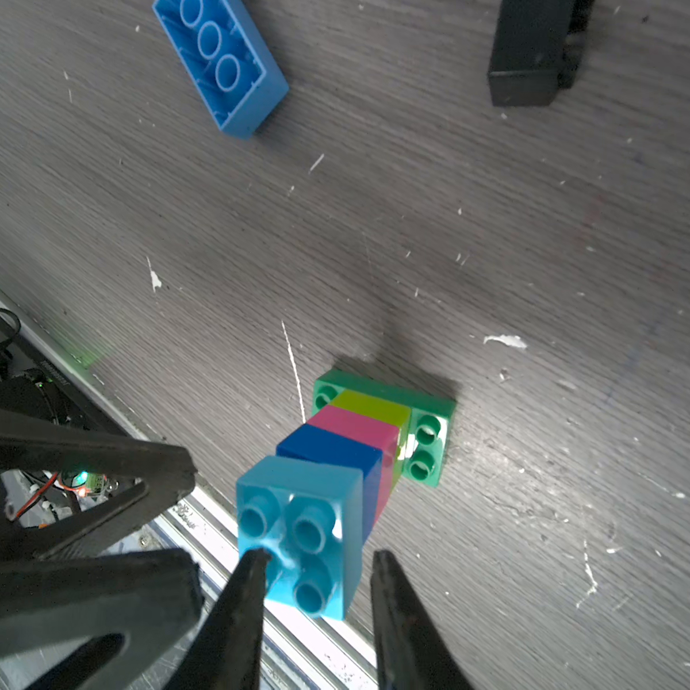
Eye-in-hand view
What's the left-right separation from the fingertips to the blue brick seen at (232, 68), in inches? Roughly 1.7 inches left.
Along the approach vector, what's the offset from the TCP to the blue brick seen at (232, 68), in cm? It's 14.0 centimeters.
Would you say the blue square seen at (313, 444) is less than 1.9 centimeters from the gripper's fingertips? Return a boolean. false
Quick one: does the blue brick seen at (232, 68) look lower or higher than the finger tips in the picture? In the picture, the blue brick seen at (232, 68) appears higher than the finger tips.
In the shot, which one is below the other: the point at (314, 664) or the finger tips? The point at (314, 664) appears below the finger tips in the shot.
